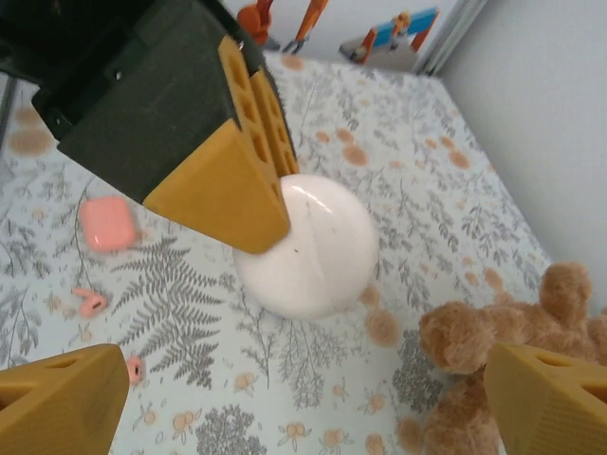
<question>The gripper must shift which way to line up with the pink earbud at [93, 303], left or right?</question>
<answer>Should be left.</answer>
<question>How far ahead of your fingertips is the pink earbud at [93, 303], counting only the way the gripper faces in centimetres? Roughly is fine.</question>
<answer>19 cm in the pointing direction.</answer>
<question>The distance from the gripper fingertips to the white disc is what in centimetres? Roughly is fine.</question>
<answer>I'd put it at 3 cm.</answer>
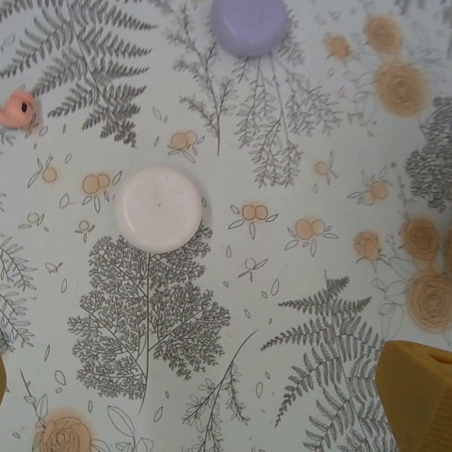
<question>The gripper must shift which way to line up with the purple disc at [249, 27], left or right?</question>
<answer>Should be right.</answer>
<question>How far ahead of your fingertips is the white disc at [159, 207], counting only the way the gripper faces in centimetres? Roughly is fine.</question>
<answer>12 cm in the pointing direction.</answer>
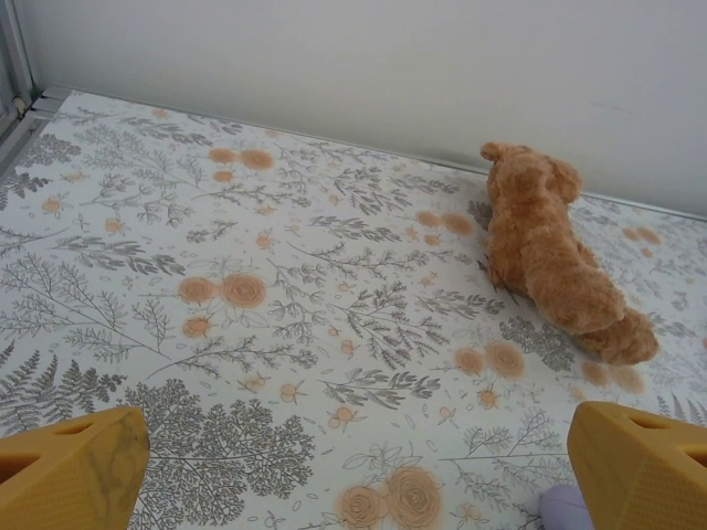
<question>The gripper must shift which way to line up with the teddy bear, left or right?</question>
<answer>Should be right.</answer>
<question>How far ahead of your fingertips is the teddy bear, counting only the way the gripper faces in centimetres? Roughly is fine.</question>
<answer>32 cm in the pointing direction.</answer>
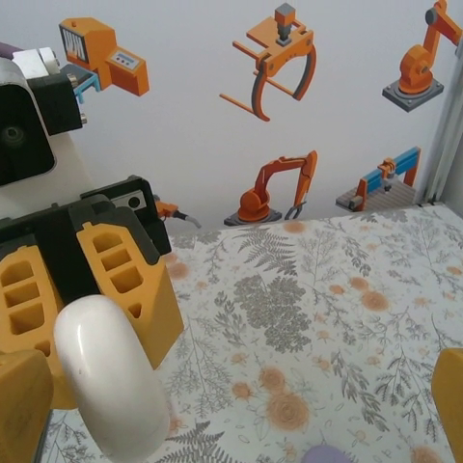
<question>The gripper must shift which way to line up with the purple disc, left or right?</question>
<answer>Should be right.</answer>
<question>How far ahead of your fingertips is the purple disc, counting only the way the gripper faces in centimetres? Roughly is fine.</question>
<answer>17 cm in the pointing direction.</answer>
